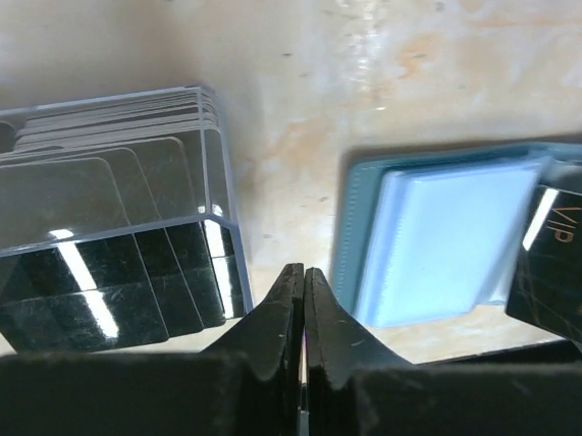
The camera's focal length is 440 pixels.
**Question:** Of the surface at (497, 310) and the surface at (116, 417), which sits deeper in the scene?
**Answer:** The surface at (497, 310).

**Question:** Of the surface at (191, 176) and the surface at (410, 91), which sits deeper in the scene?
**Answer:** The surface at (410, 91).

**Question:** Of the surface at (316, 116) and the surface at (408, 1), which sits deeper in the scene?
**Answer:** The surface at (316, 116).

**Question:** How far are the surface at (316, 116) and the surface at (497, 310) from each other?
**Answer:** 18.2 centimeters.

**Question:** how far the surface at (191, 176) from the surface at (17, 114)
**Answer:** 6.0 centimeters.

